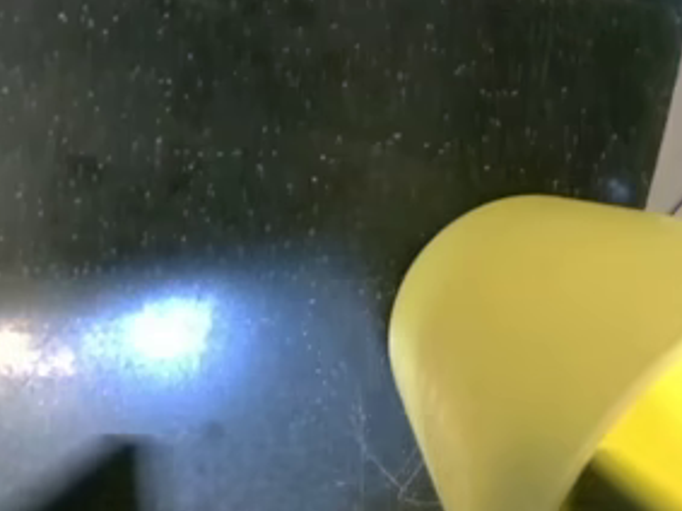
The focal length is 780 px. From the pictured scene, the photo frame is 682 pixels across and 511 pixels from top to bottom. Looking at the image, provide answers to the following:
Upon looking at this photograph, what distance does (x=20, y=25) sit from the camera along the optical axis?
13.0 cm

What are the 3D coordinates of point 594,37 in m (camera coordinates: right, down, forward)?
(0.051, -0.044, 0.160)

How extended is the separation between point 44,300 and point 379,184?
68 millimetres

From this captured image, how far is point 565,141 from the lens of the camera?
0.165 metres

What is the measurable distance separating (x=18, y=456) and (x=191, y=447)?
3.4cm

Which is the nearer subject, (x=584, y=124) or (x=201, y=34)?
(x=201, y=34)

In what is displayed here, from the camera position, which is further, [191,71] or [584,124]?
[584,124]

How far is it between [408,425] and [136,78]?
3.56 inches

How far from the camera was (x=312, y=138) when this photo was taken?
0.148 metres

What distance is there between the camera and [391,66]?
15.1 centimetres

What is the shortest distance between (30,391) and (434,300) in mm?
78

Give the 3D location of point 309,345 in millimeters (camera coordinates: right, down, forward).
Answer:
(-7, 18, 158)

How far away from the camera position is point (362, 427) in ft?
0.546

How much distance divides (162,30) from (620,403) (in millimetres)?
97

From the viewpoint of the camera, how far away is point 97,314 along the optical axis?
5.74 inches

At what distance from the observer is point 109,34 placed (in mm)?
134

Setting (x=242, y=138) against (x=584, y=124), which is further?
(x=584, y=124)

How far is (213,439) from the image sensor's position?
6.21 inches

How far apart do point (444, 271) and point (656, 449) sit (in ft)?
0.166

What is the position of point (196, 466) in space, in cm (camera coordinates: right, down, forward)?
(-3.0, 4.3, 15.8)

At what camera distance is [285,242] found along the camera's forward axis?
0.153m
